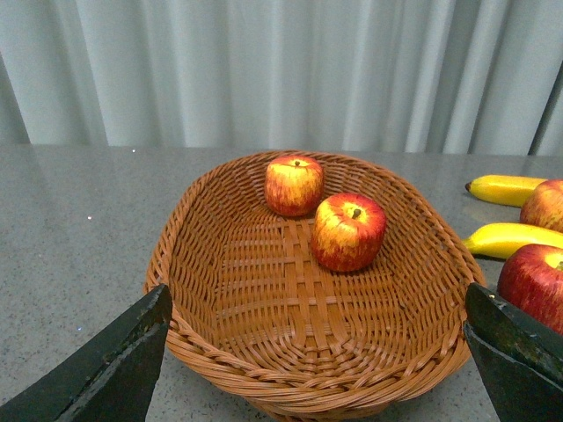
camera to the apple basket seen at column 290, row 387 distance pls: The apple basket seen at column 290, row 387 has a depth from the camera of 16.2 cm.
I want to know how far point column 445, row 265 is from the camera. The depth at point column 445, row 265 is 26.8 cm.
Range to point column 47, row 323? Point column 47, row 323 has a depth from the camera of 28.3 cm.
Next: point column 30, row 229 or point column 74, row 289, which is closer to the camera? Measured from the camera, the closer of point column 30, row 229 and point column 74, row 289 is point column 74, row 289.
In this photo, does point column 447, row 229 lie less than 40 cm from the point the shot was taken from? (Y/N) Y
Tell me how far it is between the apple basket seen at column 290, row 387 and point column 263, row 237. Point column 263, row 237 lies at a distance from the apple basket seen at column 290, row 387 of about 22.1 cm.
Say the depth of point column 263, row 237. Seen from the camera, point column 263, row 237 lies at a depth of 37.5 cm.
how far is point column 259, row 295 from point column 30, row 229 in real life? As the crow flies, point column 30, row 229 to point column 259, row 295 is 30.2 cm.
